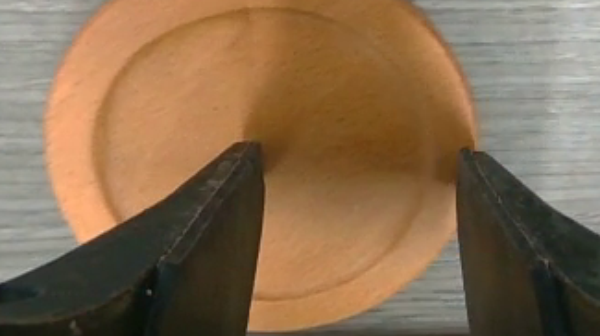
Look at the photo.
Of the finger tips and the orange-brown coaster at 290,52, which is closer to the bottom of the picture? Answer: the finger tips
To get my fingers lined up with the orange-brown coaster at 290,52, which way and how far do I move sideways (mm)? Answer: left: 13
